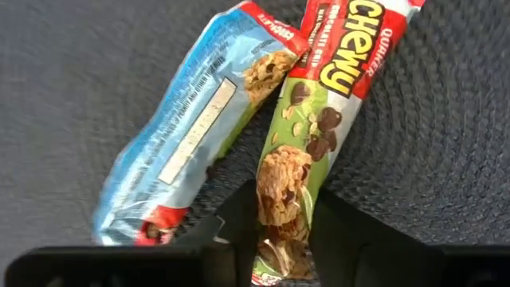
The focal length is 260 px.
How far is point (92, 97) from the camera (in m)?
0.121
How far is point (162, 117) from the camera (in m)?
0.096
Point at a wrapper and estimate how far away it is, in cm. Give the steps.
Pixel: (249, 48)
Edge pixels: (158, 107), (223, 154)
Size in the image = √((223 − 158)² + (154 − 107)²) = 80 px
True size ≈ 3.0 cm
Distance = focal length × true size / size in the image = 260 × 3.0 / 80 = 9.8 cm
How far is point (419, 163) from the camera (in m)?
0.106
